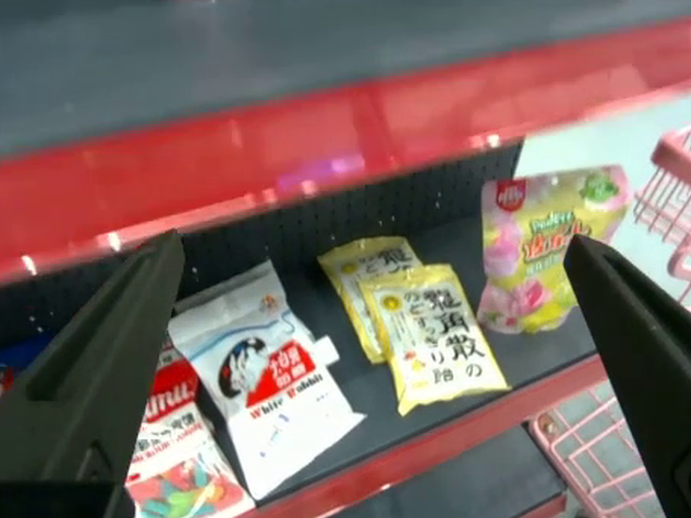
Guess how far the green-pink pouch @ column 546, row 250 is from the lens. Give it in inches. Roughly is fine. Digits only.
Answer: 22
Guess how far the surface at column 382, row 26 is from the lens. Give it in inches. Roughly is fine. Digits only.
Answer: 10
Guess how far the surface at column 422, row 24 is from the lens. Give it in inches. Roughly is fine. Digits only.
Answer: 10
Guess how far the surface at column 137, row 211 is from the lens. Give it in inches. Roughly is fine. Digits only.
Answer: 7
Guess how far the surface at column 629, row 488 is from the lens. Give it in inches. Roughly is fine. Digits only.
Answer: 37
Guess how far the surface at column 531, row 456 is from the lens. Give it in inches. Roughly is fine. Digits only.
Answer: 36
